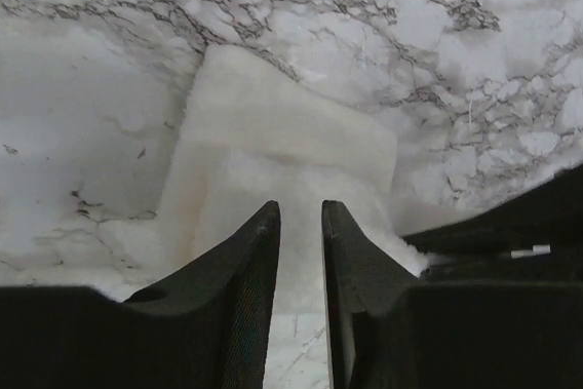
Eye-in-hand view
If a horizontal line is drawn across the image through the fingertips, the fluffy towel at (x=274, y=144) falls above it.
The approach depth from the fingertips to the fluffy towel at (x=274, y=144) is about 9 centimeters.
